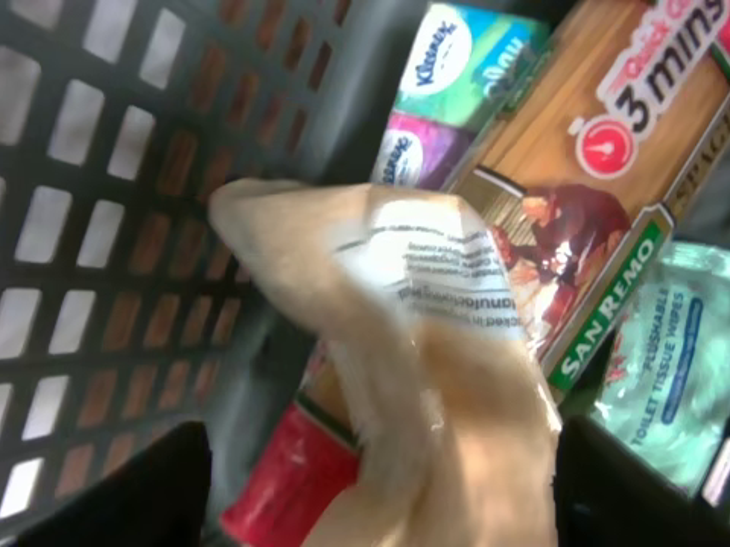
### is the gripper right of the green packet seen at (709, 290)
Reply YES or NO.
NO

### Distance the end effector must still advance to draw even with the green packet seen at (709, 290)?
98 millimetres

